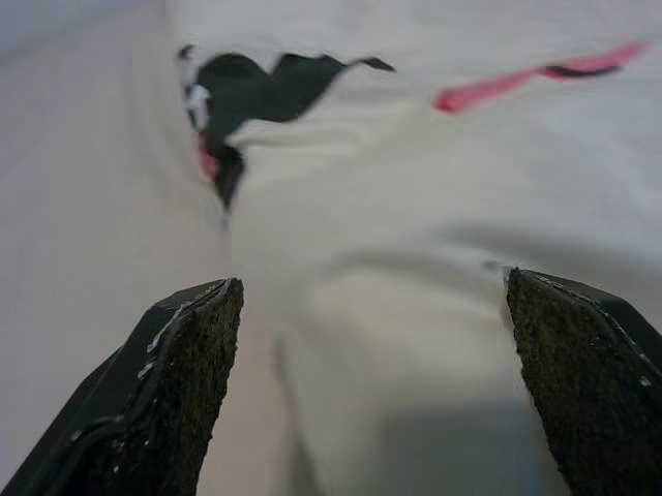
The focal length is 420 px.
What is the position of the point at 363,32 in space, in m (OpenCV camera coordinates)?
(0.021, -0.148, 0.286)

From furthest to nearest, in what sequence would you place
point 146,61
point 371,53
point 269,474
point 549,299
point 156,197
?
point 146,61 > point 156,197 > point 371,53 > point 269,474 > point 549,299

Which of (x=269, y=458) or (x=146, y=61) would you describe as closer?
(x=269, y=458)

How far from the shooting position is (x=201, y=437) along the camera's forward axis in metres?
0.081

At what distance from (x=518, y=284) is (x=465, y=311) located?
0.016 m

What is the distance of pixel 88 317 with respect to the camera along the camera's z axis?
0.277m

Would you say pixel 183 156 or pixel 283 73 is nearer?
pixel 283 73

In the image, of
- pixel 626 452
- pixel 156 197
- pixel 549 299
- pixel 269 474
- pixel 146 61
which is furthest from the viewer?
pixel 146 61

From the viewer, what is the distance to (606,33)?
203 mm

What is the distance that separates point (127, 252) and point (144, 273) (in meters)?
0.030

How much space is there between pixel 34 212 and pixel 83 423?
0.401 metres

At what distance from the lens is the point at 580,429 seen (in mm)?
74

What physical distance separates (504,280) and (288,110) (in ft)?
0.610

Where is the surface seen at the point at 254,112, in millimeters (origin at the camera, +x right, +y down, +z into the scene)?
(-50, -86, 264)

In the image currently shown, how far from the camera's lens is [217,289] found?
9.7 centimetres

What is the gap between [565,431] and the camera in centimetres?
7.9

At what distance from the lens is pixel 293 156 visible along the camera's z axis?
19.9cm

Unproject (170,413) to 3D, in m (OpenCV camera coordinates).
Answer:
(-0.026, 0.027, 0.067)

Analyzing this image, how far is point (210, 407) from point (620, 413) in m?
0.074

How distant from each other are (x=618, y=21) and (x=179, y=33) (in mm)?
365

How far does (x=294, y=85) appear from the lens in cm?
26.5

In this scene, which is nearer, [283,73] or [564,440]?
[564,440]

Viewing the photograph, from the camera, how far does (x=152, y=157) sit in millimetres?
368
